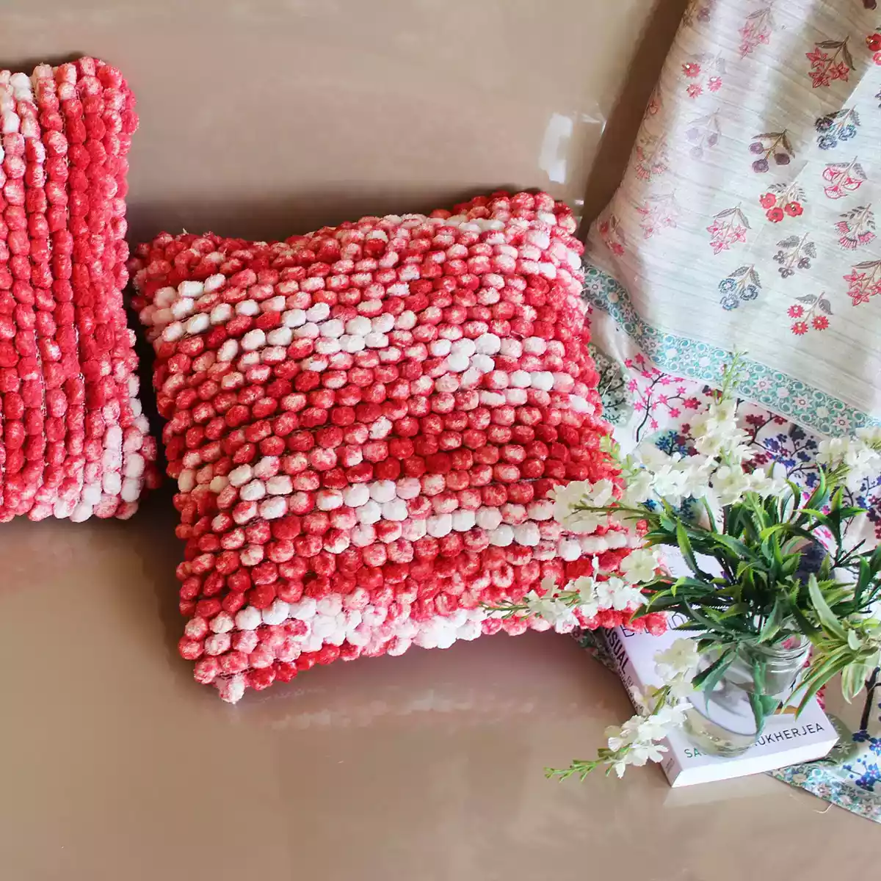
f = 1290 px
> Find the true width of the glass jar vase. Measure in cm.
6.8 centimetres.
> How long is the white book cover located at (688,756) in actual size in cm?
20.4 centimetres.
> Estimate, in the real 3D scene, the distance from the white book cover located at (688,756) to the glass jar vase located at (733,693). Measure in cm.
8.0 centimetres.
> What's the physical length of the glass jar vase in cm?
11.4 centimetres.
